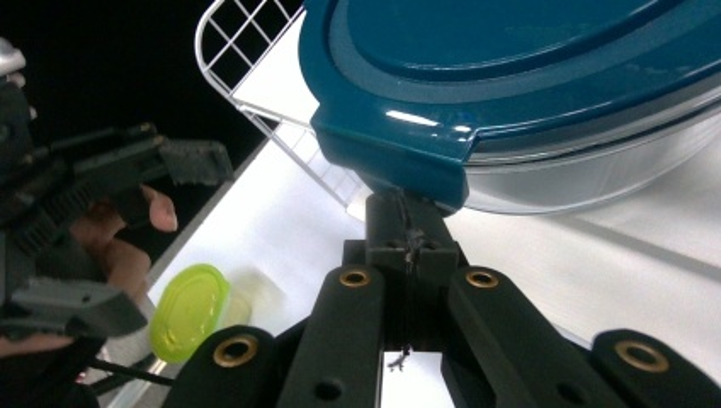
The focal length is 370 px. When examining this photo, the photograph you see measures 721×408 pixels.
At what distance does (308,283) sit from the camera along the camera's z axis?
16.28 inches

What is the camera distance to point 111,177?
0.198 m

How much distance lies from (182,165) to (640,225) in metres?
0.324

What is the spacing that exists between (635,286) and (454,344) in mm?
262

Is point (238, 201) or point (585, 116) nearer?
point (585, 116)

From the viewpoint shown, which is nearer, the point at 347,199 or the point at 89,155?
the point at 89,155

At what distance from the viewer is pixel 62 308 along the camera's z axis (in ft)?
0.444

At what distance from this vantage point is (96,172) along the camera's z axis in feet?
0.631

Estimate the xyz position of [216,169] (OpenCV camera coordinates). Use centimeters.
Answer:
(-8.2, -2.0, 21.1)

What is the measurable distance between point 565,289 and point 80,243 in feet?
1.082

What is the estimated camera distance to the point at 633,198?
0.290 meters

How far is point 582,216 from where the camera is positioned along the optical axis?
30.1 cm

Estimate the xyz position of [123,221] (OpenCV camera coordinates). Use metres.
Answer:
(-0.147, 0.011, 0.228)

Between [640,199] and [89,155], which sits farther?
[640,199]

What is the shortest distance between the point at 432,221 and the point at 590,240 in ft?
0.861

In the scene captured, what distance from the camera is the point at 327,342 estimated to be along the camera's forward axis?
0.055 meters

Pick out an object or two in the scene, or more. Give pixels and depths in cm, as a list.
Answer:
- yellow-green lid (189, 310): 40.0 cm

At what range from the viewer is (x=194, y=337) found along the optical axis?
14.74 inches
